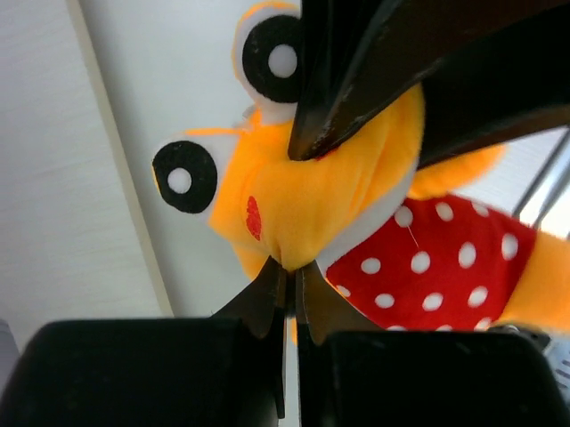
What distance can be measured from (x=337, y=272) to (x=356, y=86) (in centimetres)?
8.9

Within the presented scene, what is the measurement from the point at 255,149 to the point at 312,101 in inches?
1.26

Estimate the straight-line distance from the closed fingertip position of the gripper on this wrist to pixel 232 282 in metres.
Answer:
0.25

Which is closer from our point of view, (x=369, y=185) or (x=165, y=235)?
(x=369, y=185)

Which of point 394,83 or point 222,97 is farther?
point 222,97

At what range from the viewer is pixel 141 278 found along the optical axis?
33.0 cm

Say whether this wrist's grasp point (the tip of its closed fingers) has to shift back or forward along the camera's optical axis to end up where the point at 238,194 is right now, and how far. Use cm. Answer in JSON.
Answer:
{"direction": "back", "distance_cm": 2.0}

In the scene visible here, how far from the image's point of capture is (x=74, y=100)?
0.30 m

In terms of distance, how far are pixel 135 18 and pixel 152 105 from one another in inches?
3.32

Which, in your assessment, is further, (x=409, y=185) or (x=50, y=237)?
(x=50, y=237)

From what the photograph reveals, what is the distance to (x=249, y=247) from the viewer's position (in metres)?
0.14

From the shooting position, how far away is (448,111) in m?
0.10

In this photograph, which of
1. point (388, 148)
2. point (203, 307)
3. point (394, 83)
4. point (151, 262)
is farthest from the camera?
point (203, 307)

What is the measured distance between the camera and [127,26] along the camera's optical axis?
34.5 cm

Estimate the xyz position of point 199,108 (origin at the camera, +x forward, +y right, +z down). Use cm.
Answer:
(34.7, -9.0, -10.5)

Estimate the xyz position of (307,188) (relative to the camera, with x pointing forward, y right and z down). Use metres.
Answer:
(0.112, 0.006, -0.008)

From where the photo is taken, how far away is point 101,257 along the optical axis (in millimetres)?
335

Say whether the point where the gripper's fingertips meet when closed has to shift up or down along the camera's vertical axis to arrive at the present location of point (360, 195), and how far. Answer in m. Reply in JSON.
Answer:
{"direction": "up", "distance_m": 0.025}

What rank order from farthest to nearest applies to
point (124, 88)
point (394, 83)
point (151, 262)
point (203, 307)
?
1. point (203, 307)
2. point (124, 88)
3. point (151, 262)
4. point (394, 83)

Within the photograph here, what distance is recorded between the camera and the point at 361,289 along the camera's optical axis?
15.2 cm

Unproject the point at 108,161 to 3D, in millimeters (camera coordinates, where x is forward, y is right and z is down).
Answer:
(311, -163, -47)

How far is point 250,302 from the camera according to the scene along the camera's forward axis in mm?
89

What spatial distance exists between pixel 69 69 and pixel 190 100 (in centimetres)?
10.5

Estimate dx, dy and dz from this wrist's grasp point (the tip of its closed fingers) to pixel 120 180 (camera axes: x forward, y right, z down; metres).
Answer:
(0.164, -0.154, -0.050)

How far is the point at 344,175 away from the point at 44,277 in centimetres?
37.4

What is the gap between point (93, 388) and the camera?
31 millimetres

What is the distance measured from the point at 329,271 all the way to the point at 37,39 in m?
0.33
